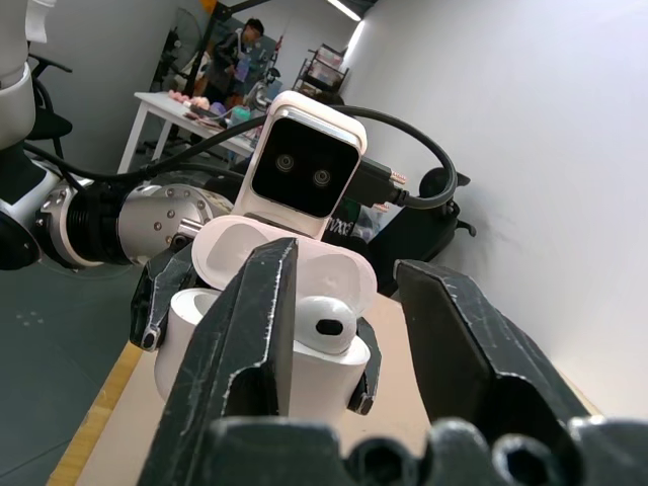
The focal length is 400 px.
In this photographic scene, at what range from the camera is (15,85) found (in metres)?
0.223

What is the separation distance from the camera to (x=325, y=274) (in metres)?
0.121

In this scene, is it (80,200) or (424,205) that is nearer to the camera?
(424,205)

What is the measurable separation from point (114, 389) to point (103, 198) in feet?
0.463

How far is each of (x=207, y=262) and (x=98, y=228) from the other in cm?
19.6

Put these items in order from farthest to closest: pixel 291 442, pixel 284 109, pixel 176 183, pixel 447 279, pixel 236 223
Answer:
pixel 176 183 > pixel 284 109 > pixel 236 223 > pixel 447 279 > pixel 291 442

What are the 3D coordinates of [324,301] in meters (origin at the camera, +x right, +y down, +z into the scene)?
(0.001, 0.016, 0.107)

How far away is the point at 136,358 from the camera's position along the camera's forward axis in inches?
12.91

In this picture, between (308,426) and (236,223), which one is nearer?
(308,426)

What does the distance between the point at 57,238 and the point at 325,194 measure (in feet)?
0.686

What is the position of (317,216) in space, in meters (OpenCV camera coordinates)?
(-0.001, -0.011, 0.179)

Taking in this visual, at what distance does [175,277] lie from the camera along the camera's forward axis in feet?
0.406

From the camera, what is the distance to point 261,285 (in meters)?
0.070

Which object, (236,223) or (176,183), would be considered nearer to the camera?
(236,223)

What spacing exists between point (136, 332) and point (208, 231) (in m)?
0.034

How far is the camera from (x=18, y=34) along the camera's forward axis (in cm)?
21.4

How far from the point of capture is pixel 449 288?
0.075 metres

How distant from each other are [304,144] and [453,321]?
0.381ft

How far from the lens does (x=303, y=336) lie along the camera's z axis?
10.5 cm

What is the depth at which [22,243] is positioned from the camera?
0.886 ft

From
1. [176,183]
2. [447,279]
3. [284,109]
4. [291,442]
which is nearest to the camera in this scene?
[291,442]

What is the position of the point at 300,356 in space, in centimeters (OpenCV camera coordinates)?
(-0.5, 3.0, 10.2)

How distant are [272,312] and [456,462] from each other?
0.033 m
